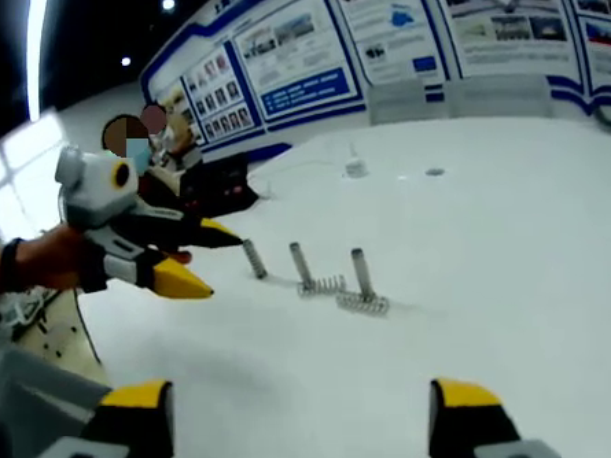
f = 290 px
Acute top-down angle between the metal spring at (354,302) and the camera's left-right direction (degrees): 38
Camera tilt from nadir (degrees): 65
